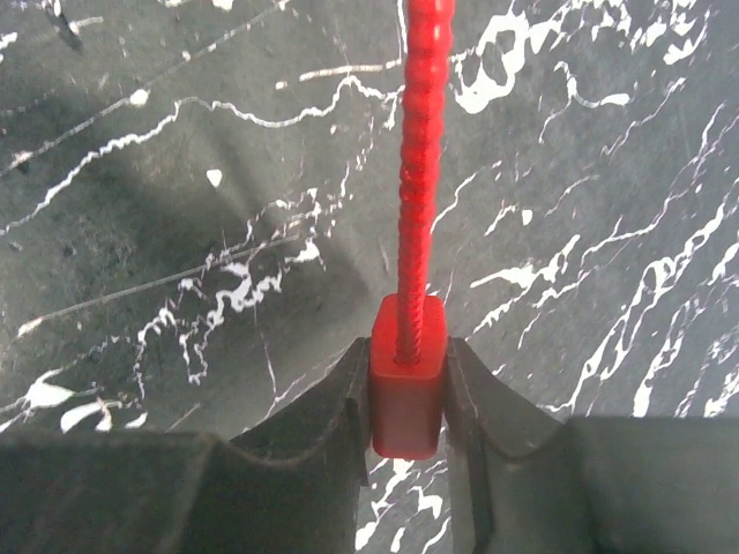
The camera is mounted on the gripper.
- the point at 322,501 observed depth: 6.5 cm.
- the point at 278,337 depth from viewpoint: 16.9 cm.
- d_depth(the point at 674,83, the point at 558,87): 3.4 cm.
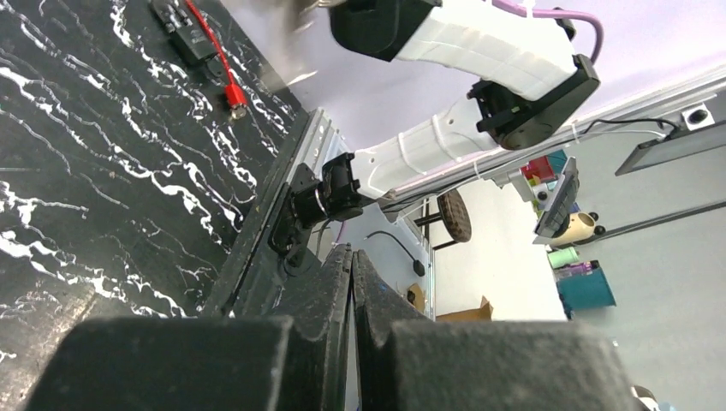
- the point at 227,127 observed depth: 55.9 cm.
- the point at 117,101 depth from viewpoint: 41.9 cm.
- d_depth(the point at 669,229, the point at 110,190): 210.2 cm.
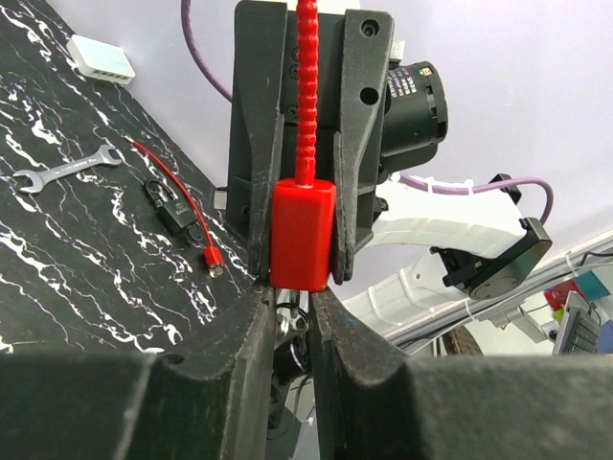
- the point at 281,430 observed depth: 61.7 cm.
- the point at 135,95 depth from viewpoint: 80.0 cm.
- d_depth(the point at 449,272, the point at 279,20): 32.2 cm.
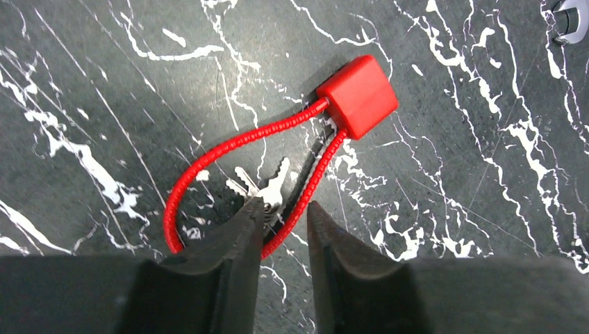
- the point at 542,126 observed depth: 23.4 cm.
- the point at 158,31 depth from viewpoint: 13.3 cm.
- d_depth(the point at 278,70, the point at 204,286): 10.8 cm.
